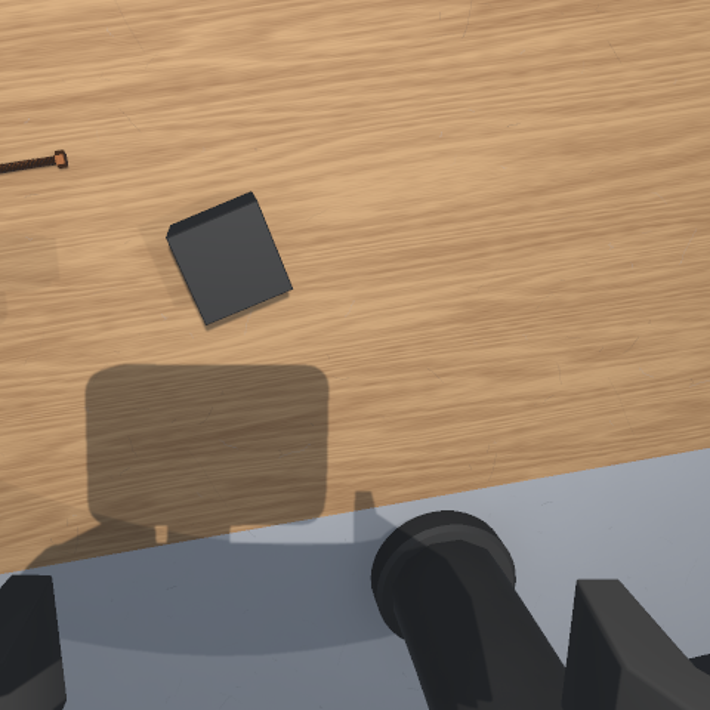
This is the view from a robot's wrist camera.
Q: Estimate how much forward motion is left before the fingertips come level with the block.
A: 27.7 cm
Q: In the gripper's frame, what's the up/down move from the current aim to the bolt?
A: Up by 4.4 cm
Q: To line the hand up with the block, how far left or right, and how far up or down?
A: Left by 4.0 cm / up by 0.1 cm
